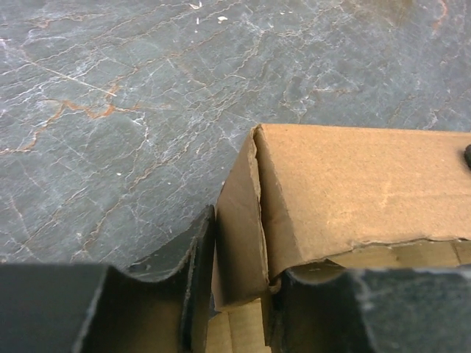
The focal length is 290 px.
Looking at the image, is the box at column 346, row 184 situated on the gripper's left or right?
right
